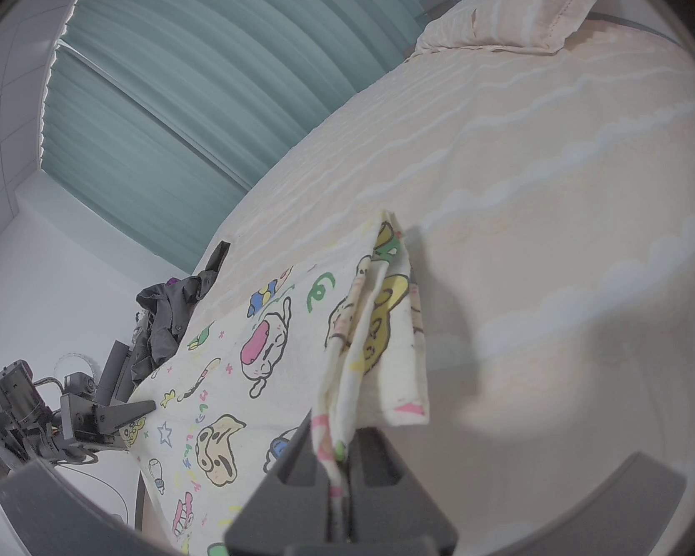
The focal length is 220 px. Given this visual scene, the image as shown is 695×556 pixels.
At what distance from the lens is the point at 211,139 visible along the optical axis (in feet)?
3.937

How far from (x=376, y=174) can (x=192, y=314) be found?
1.788ft

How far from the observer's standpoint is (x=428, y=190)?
145mm

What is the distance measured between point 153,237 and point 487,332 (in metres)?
2.786

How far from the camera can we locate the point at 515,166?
0.105 metres

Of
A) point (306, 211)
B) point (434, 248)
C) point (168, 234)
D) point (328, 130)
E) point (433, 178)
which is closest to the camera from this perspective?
point (434, 248)

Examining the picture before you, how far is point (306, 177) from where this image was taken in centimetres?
39.0

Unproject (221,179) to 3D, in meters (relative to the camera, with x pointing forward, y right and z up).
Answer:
(1.438, -0.958, 0.774)

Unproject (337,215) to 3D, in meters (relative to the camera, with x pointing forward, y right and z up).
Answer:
(0.212, -0.010, 0.063)

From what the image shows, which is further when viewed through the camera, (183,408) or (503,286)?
(183,408)

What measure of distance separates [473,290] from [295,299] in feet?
0.287

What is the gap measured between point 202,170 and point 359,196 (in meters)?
1.772

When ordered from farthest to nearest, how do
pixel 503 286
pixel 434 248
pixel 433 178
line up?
pixel 433 178 > pixel 434 248 > pixel 503 286

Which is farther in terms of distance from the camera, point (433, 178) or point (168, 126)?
point (168, 126)

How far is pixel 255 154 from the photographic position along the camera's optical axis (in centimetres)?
132.9

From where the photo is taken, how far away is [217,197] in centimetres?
154.6

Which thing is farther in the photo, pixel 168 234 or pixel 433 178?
pixel 168 234

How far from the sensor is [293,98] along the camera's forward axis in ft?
3.515

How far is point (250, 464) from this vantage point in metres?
0.076

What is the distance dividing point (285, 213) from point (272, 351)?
11.32 inches

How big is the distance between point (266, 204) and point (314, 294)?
1.681ft

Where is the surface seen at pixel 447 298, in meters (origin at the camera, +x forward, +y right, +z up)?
(0.096, 0.047, -0.009)

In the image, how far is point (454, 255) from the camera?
105 mm
